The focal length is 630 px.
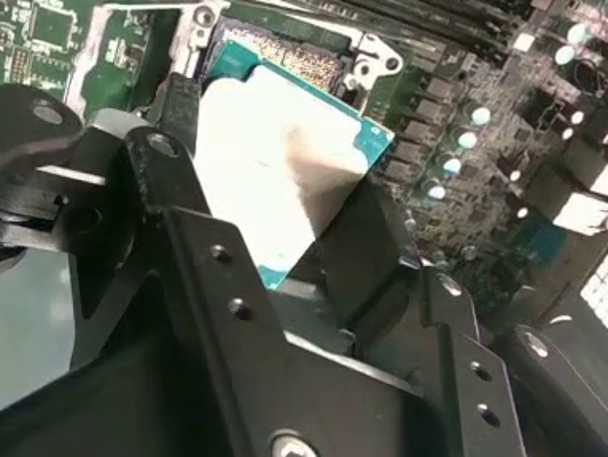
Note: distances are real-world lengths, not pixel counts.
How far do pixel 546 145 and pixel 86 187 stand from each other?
25.7 centimetres

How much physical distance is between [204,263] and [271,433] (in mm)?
26

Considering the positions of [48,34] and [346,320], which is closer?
[346,320]

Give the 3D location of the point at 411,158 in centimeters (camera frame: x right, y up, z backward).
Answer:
(4.9, 3.3, -29.9)

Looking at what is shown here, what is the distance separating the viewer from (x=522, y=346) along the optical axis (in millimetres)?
117

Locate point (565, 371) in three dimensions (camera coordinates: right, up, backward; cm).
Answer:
(4.5, -2.5, -11.7)

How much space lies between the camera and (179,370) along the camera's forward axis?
0.075 meters

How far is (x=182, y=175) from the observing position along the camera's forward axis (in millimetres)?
104

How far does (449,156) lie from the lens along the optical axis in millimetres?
297

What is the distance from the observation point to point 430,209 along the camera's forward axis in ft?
1.047

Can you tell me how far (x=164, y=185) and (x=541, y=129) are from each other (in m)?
0.235

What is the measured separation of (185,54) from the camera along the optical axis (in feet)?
0.820

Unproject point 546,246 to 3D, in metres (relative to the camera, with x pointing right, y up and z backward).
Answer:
(0.120, -0.008, -0.330)

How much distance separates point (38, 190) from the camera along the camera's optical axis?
97mm

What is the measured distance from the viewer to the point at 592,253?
1.007 feet

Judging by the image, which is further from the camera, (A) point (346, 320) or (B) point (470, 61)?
(B) point (470, 61)

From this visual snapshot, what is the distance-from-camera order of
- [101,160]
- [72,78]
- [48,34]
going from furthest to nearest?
1. [48,34]
2. [72,78]
3. [101,160]

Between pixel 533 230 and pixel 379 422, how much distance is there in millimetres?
267

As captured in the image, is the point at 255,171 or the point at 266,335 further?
the point at 255,171

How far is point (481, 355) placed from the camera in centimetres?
10.3

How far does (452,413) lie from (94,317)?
55 millimetres

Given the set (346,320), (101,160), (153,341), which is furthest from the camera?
(346,320)

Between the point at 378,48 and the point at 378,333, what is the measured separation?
17.4 cm
